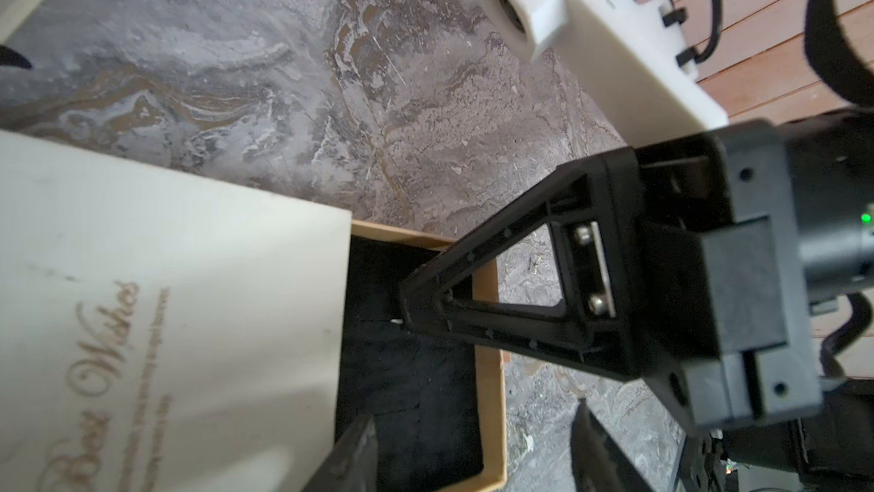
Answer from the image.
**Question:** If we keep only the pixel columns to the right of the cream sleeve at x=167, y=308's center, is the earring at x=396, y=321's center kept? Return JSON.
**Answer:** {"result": "yes"}

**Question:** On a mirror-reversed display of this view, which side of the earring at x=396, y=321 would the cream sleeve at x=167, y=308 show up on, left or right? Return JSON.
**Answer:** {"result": "right"}

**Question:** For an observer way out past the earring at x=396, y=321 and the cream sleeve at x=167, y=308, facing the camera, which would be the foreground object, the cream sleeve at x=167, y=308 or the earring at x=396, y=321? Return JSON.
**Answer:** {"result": "the earring"}

